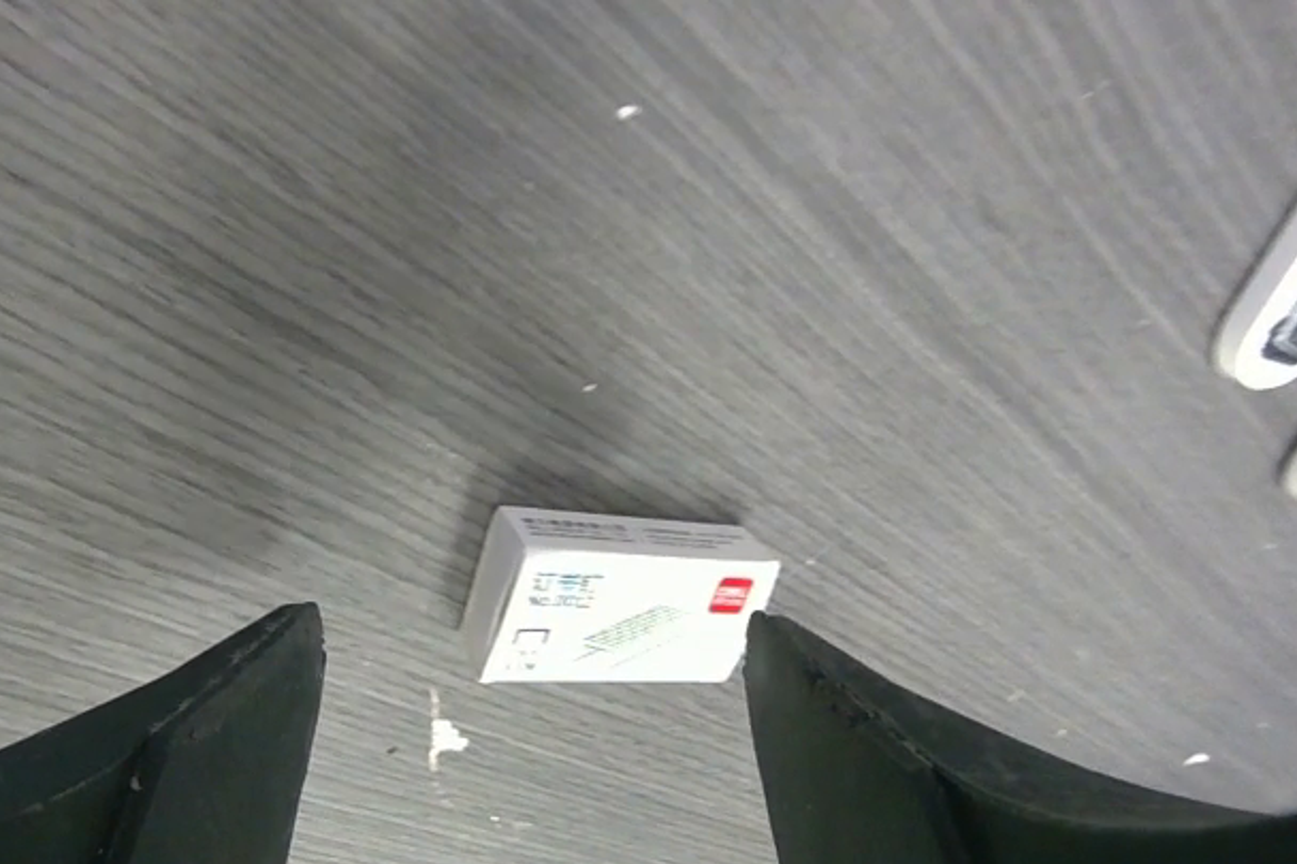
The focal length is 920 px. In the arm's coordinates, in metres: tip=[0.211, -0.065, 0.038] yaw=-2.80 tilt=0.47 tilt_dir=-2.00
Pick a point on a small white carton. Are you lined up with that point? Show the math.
Small white carton: at (617, 598)
Spot straight below the gripper: (494, 570)
Gap right in the picture ~ 0.022 m
Gap up in the picture ~ -0.008 m
Picture right, in the arm's axes = (cos(yaw), sin(yaw)) = (cos(-2.80), sin(-2.80)) = (-0.942, -0.335)
Picture up, in the arm's axes = (-sin(yaw), cos(yaw)) = (0.335, -0.942)
Move = gap right * picture right + gap up * picture up = 0.022 * (-0.942, -0.335) + (-0.008) * (0.335, -0.942) = (-0.023, 0.000) m
New position = tip + move = (0.211, -0.065) + (-0.023, 0.000) = (0.188, -0.065) m
Distance to move = sqrt((-0.023)**2 + 0.000**2) = 0.023 m
Lined up (within 0.02 m)? 0.023 >= 0.02, so no
